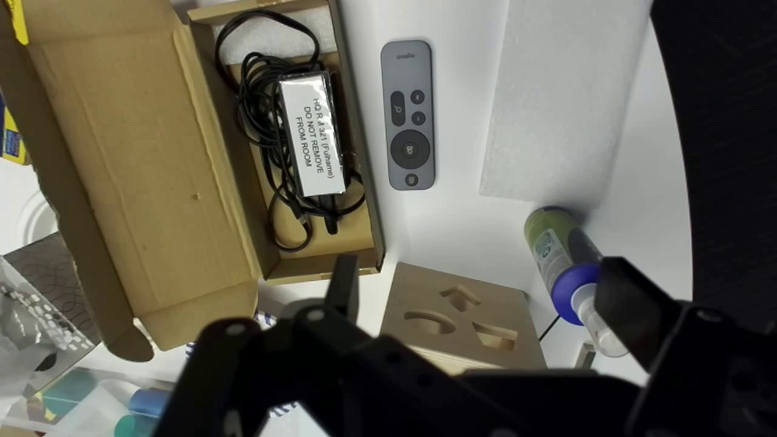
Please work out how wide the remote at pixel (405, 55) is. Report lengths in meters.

roughly 0.045 m

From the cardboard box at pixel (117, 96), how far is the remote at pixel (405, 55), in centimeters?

I get 25.0 cm.

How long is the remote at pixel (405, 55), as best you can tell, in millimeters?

Looks like 138 mm.

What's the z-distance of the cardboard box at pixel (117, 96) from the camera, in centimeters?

About 37.6 cm from the camera.

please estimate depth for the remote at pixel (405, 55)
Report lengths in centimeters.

Close to 40.4 cm.

